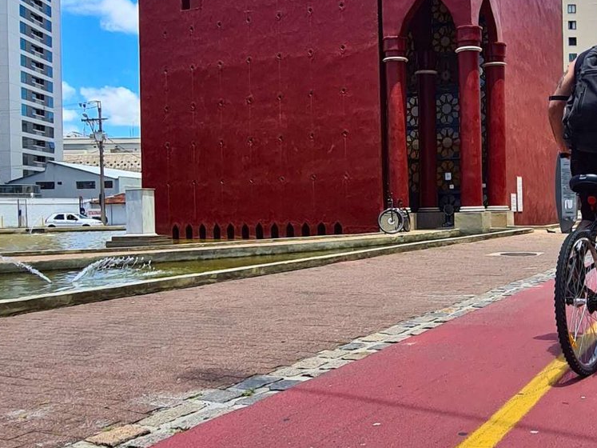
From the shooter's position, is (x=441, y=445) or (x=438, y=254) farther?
(x=438, y=254)

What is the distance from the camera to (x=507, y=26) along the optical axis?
24965mm

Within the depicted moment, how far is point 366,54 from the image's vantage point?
23.8 m

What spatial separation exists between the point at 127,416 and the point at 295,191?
2190 centimetres

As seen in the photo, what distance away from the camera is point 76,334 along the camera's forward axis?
639cm

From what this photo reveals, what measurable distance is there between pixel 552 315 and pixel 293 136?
783 inches

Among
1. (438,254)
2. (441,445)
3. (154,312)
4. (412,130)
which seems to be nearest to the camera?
(441,445)

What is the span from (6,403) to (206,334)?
197 cm

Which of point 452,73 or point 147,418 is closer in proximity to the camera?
point 147,418

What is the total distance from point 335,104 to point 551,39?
14.2 meters

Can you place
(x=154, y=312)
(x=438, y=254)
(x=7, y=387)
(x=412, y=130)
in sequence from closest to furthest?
(x=7, y=387) → (x=154, y=312) → (x=438, y=254) → (x=412, y=130)

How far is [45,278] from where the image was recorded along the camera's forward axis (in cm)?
1244

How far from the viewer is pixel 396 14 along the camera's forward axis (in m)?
23.1

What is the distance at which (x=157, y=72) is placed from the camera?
96.8ft

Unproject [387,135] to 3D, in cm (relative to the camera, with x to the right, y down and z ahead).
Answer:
(293, -292, 2351)

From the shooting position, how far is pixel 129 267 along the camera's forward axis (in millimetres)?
14696

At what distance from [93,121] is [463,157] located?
42840 mm

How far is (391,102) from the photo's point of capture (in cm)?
2302

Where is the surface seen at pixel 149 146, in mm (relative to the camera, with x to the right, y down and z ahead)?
(-5804, -3202, 30128)

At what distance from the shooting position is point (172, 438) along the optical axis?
11.8 feet

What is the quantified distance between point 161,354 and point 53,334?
53.1 inches

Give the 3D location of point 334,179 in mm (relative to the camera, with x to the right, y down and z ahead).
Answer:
(1270, -1539, 24744)
